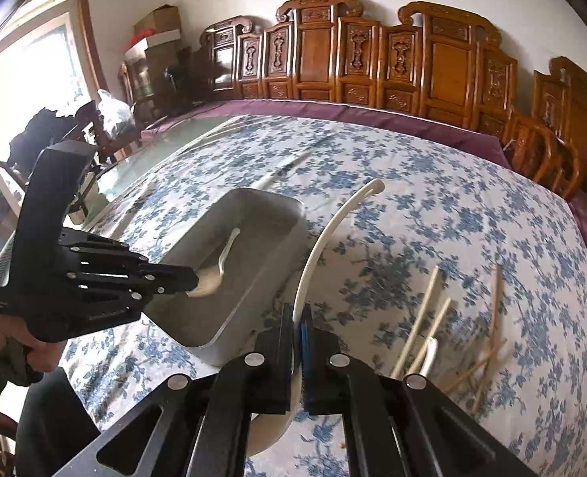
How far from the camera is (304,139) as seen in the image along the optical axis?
542 mm

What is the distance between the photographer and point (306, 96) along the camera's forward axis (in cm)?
121.6

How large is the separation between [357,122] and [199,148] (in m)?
0.626

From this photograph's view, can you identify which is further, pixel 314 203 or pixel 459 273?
pixel 314 203

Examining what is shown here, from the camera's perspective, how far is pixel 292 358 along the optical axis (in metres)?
0.080

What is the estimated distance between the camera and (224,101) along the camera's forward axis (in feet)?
4.722

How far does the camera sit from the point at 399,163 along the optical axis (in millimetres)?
435

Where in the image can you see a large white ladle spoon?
(325, 238)

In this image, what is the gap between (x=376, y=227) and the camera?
0.322 meters

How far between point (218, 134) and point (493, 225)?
2.276 feet

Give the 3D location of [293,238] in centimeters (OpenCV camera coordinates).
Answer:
(0.0, 0.0, 26.3)

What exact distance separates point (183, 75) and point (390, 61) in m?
1.408

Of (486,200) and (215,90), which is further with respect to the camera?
(215,90)

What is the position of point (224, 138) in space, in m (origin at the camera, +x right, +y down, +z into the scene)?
(-0.190, -0.278, 0.618)

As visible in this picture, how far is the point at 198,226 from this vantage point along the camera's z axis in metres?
0.288

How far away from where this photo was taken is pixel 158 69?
4.292ft

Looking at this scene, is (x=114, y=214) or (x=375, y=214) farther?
(x=114, y=214)

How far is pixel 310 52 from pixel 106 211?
1242mm
